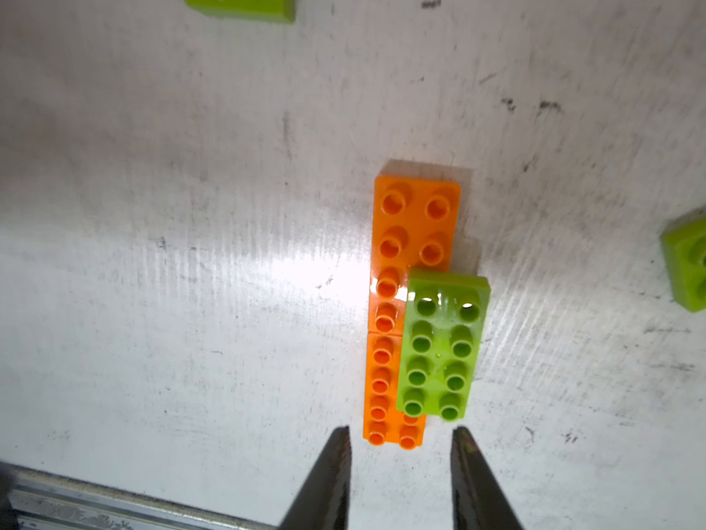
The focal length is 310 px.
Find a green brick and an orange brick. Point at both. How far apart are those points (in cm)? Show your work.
Green brick: pixel (447, 298), depth: about 11.8 cm
Orange brick: pixel (416, 207), depth: about 11.7 cm
Offset in the image plane: about 3.4 cm
Depth offset = 11.8 - 11.7 = 0.1 cm
Distance = sqrt(offset in the image plane^2 + depth offset^2) = sqrt(3.4^2 + 0.1^2) = 3.4 cm
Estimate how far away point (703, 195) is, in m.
0.124
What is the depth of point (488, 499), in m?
0.069
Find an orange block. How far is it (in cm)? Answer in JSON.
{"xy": [388, 424], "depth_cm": 15.3}
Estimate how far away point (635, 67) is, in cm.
11.0
